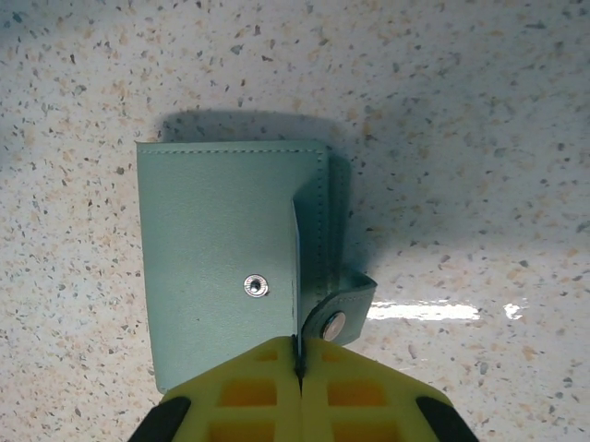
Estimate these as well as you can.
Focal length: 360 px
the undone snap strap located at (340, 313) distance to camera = 0.119m
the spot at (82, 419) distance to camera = 0.194m
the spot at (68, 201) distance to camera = 0.164m
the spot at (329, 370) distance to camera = 0.072m
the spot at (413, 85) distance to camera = 0.121m
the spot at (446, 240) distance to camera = 0.129m
